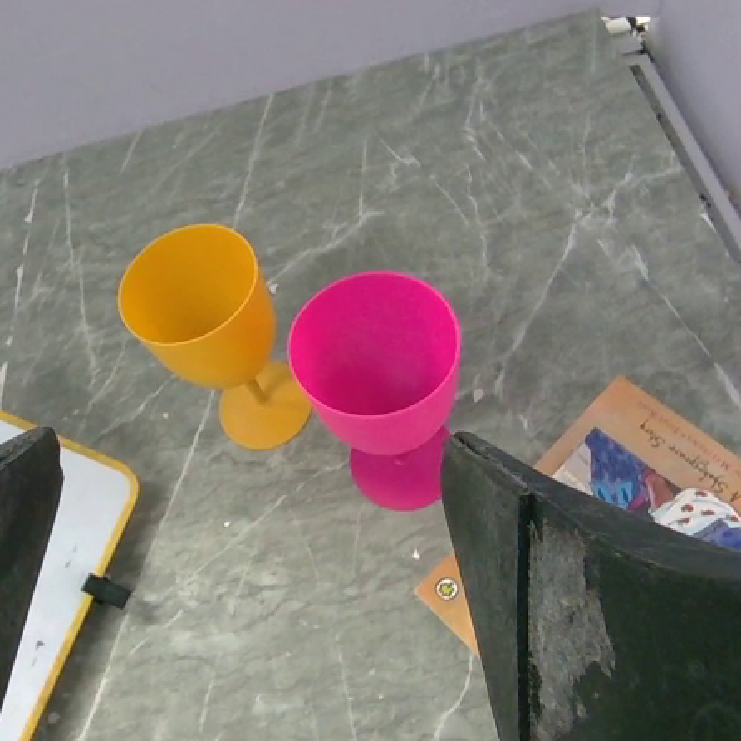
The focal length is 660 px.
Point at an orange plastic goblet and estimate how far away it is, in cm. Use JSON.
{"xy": [193, 294], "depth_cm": 42.1}
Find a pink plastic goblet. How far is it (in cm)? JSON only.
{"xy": [374, 343], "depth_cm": 37.2}
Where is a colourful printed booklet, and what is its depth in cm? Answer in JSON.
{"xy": [630, 452], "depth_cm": 41.1}
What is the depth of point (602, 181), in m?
0.527
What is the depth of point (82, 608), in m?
0.439
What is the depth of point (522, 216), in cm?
53.1
